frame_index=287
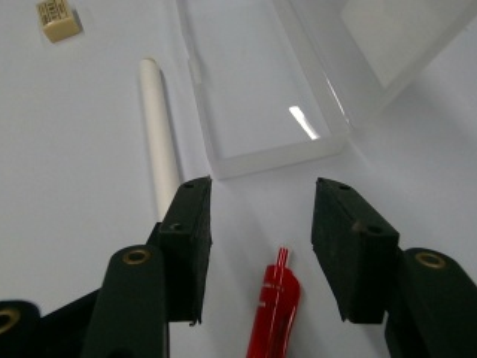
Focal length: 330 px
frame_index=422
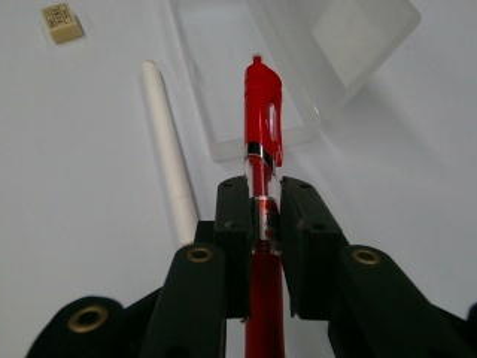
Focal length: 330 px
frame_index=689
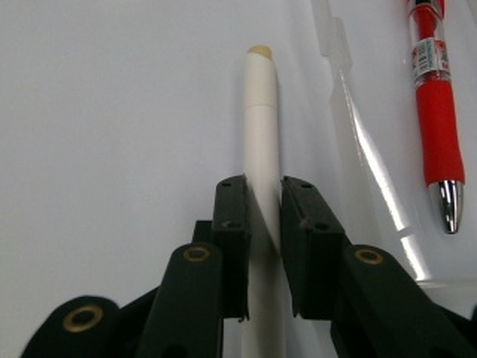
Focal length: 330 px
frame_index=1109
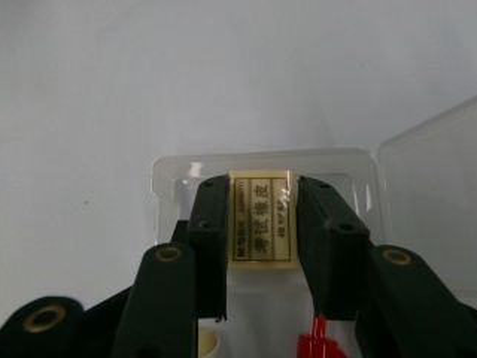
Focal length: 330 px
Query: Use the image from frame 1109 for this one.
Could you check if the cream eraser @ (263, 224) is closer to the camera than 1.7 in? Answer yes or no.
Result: no
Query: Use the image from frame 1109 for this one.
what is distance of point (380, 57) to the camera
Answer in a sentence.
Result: The picture puts point (380, 57) at a depth of 5.4 in.
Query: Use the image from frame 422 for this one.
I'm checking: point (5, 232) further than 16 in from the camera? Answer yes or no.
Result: no
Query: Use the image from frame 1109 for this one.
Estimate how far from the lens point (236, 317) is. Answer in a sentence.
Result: Relative to the camera, point (236, 317) sits at a depth of 4.4 in.
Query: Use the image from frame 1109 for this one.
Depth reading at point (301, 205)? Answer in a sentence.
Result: Seen from the camera, point (301, 205) lies at a depth of 3.4 in.
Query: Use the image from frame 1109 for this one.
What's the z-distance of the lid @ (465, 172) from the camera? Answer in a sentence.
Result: Seen from the camera, the lid @ (465, 172) lies at a depth of 4.7 in.
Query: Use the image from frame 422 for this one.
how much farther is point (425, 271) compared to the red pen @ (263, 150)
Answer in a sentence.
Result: The range offset of point (425, 271) beyond the red pen @ (263, 150) is 2.9 in.
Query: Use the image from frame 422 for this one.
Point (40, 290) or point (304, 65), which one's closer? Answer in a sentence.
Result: Between point (304, 65) and point (40, 290), the lens is nearest to point (40, 290).
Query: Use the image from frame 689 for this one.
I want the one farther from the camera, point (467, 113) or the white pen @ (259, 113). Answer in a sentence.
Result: From the camera's viewpoint, the farther of point (467, 113) and the white pen @ (259, 113) is point (467, 113).
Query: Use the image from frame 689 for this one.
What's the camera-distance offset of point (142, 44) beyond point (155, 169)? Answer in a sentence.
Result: The extra depth of point (142, 44) over point (155, 169) is 0.9 in.
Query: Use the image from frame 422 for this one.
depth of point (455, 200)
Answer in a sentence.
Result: Point (455, 200) appears at a camera distance of 7.7 in.
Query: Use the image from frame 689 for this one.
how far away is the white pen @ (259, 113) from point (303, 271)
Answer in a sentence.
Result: The distance from point (303, 271) to the white pen @ (259, 113) is 2.1 in.
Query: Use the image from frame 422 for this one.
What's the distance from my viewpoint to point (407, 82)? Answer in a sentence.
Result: Point (407, 82) sits 9.6 in from the camera.
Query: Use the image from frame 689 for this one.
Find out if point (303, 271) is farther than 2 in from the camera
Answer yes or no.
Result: yes
